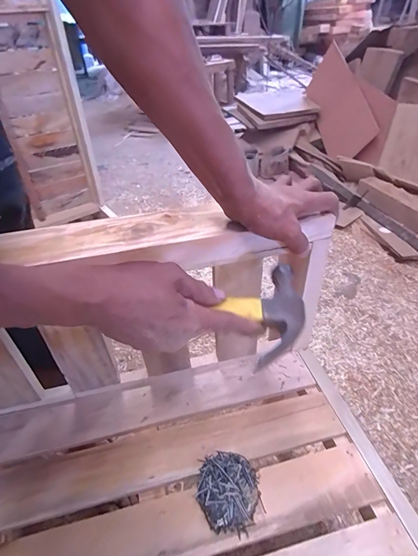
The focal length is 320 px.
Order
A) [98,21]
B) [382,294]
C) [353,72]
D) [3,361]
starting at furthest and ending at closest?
[353,72] > [382,294] > [3,361] > [98,21]

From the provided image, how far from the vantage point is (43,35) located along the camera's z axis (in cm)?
125.3

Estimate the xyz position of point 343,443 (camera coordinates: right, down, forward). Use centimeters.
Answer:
(19.0, 23.4, 45.6)

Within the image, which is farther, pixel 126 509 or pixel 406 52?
pixel 406 52

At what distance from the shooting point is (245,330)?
334mm

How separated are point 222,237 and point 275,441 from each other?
1.012 feet

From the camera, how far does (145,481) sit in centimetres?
43.1

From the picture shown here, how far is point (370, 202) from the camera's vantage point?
153.5 centimetres

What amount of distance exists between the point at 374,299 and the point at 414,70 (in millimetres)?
1312

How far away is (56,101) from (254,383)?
1.516 meters

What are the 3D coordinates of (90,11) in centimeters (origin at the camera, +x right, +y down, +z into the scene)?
(-9.5, -21.5, 26.0)

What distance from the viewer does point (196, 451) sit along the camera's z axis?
450 mm

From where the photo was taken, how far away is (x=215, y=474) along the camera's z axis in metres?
0.399

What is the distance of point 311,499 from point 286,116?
233.2cm

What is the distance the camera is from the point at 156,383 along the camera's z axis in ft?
1.779

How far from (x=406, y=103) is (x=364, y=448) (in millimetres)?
1737

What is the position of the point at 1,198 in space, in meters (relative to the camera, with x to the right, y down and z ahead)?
(-0.296, -0.113, 0.461)

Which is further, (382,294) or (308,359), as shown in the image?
(382,294)

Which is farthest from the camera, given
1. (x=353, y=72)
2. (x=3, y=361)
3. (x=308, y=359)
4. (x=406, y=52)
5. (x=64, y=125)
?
(x=353, y=72)

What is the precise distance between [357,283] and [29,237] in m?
1.137

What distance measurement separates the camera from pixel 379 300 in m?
1.161

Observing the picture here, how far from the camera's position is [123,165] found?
97.86 inches

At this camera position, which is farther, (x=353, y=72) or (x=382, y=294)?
(x=353, y=72)
